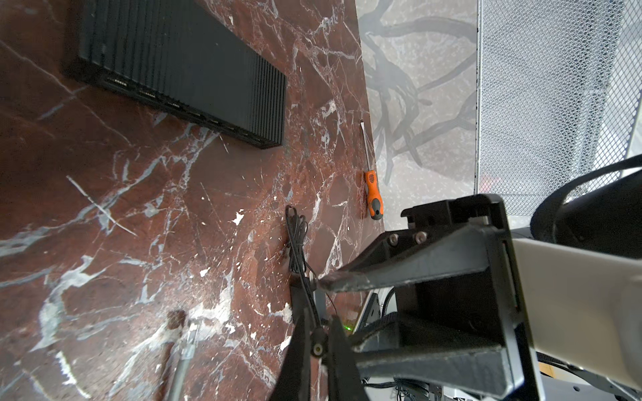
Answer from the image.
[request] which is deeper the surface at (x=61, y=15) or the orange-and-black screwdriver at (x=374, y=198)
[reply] The orange-and-black screwdriver at (x=374, y=198), it's more distant.
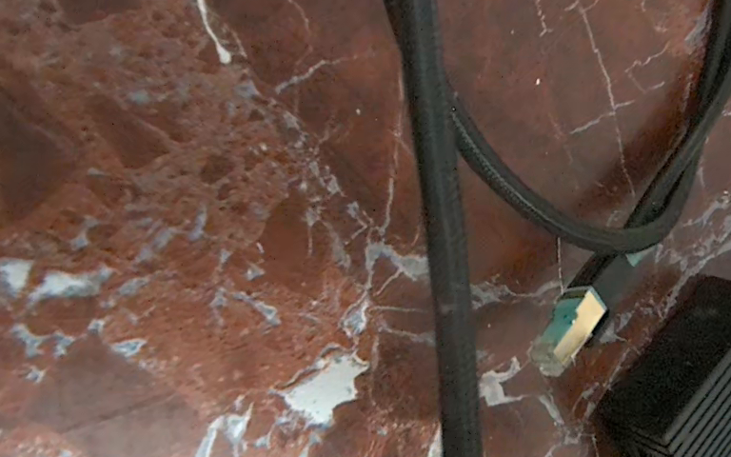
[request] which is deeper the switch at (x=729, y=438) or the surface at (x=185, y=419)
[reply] The switch at (x=729, y=438), it's more distant.
